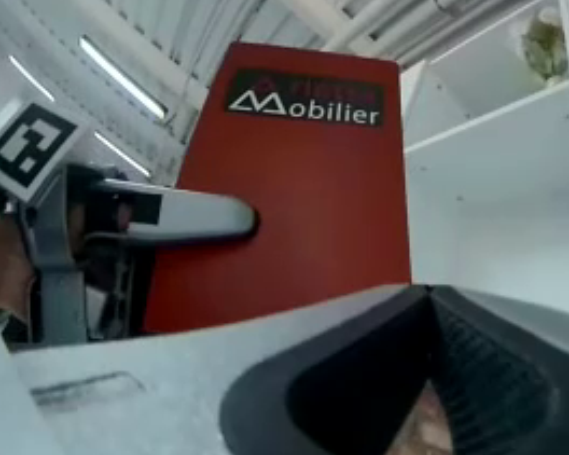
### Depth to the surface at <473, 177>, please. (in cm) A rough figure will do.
The depth is 56 cm.

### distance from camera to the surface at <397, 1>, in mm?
1121 mm or so.

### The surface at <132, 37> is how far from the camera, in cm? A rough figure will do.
The surface at <132, 37> sits about 322 cm away.

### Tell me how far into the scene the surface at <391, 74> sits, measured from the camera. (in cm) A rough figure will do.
It's about 26 cm away.

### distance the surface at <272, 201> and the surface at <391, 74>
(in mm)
~150 mm

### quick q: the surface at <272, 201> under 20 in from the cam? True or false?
True.

